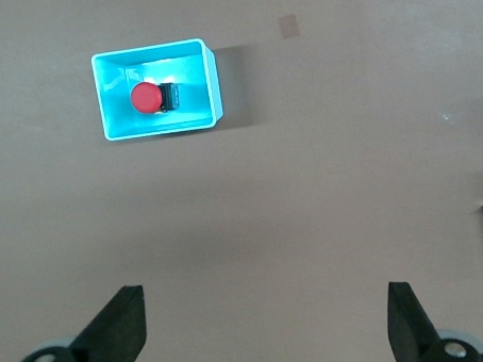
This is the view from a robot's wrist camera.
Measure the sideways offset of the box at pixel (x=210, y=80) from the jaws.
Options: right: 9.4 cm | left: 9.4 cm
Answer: left: 9.4 cm
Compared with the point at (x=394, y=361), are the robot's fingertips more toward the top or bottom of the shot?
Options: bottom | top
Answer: top
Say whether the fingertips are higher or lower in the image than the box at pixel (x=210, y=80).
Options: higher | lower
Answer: lower
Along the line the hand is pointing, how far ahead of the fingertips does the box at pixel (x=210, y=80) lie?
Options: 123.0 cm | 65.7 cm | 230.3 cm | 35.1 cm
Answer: 35.1 cm
